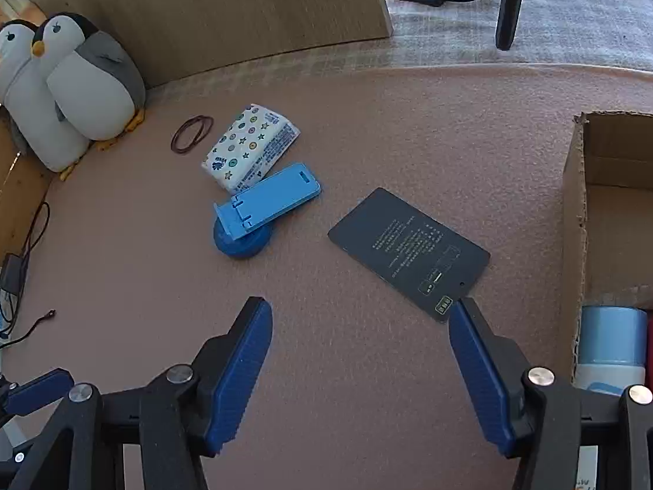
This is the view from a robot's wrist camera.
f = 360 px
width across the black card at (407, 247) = 4.8 cm
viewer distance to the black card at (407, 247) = 22.4 cm
